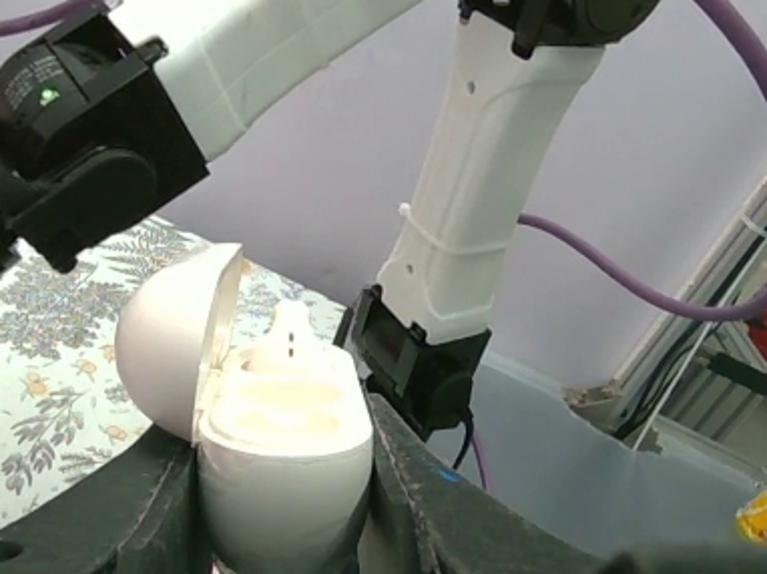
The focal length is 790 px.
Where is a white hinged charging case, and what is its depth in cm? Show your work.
Location: (272, 410)
Edges: (178, 263), (341, 561)
Size in the image = sqrt((341 - 178)**2 + (561 - 263)**2) = 340 px
Physical size ~ 4.8 cm
Distance = focal length * physical size / size in the image = 790 * 4.8 / 340 = 11.2 cm
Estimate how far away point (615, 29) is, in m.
0.372
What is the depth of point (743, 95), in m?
0.696
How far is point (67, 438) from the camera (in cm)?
50.1
